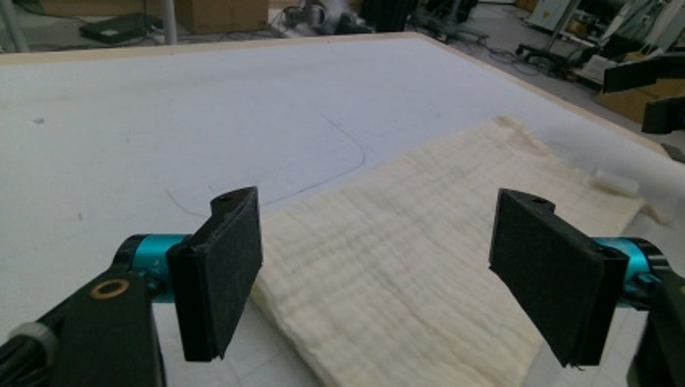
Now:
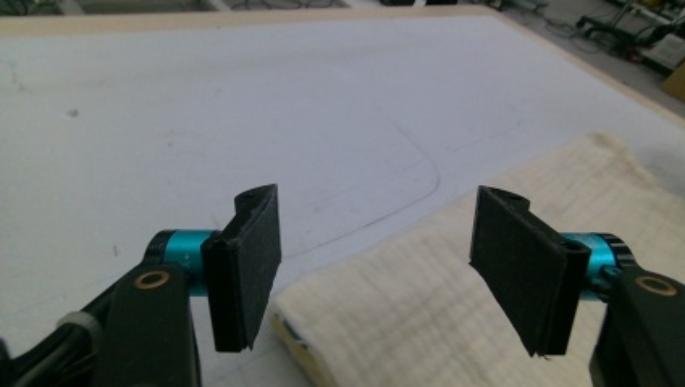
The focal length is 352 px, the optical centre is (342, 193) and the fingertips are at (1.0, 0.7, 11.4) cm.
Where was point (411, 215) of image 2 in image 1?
[338, 182]
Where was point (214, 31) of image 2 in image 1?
[167, 57]
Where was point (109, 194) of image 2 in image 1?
[73, 177]
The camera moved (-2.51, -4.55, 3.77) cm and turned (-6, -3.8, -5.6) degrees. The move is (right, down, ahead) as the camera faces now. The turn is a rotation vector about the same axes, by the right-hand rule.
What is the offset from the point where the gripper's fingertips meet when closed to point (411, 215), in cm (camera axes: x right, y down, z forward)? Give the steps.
In image 1: (338, 182)
Lens distortion: small
Corrected for the turn = (338, 182) rotated by (6, 3.8, 5.6) degrees = (364, 146)
Shift in y = 146 - 215 = -69 px
Pixels from centre = 146 - 193 = -47 px
Depth = (focal length * move down - pixels from centre * move ahead) / shift = (352 * (-4.55) - (-47) * 3.77) / (-69) = (-1601.6 - (-177.19)) / (-69) = -1424.41 / (-69) = 20.6 cm
Right of the camera = (x - centre x) * depth / focal length = (411 - 342) * 20.6 / 352 = 4.0 cm
Down from the camera = (y - centre y) * depth / focal length = (215 - 193) * 20.6 / 352 = 1.3 cm
From the fingertips = (right, down, depth) - fingertips = (4.0, 1.3, 20.6) - (1.0, 0.7, 11.4) = (3.0, 0.6, 9.2) cm
Would closing now pinch that exact spot? no
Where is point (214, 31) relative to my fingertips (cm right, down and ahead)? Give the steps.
In image 1: (167, 57)
Lens distortion: small
Corrected for the turn = (167, 57) rotated by (6, 3.8, 5.6) degrees = (203, 2)
Shift in y = 2 - 31 = -29 px
Pixels from centre = 2 - 193 = -191 px
Depth = (focal length * move down - pixels from centre * move ahead) / shift = (352 * (-4.55) - (-191) * 3.77) / (-29) = (-1601.6 - (-720.07)) / (-29) = -881.53 / (-29) = 30.4 cm
Right of the camera ≈ -11.2 cm
Down from the camera ≈ -14.1 cm
From the fingertips = (right, down, depth) - fingertips = (-11.2, -14.1, 30.4) - (1.0, 0.7, 11.4) = (-12.2, -14.8, 19.0) cm
Would closing now pinch that exact spot? no
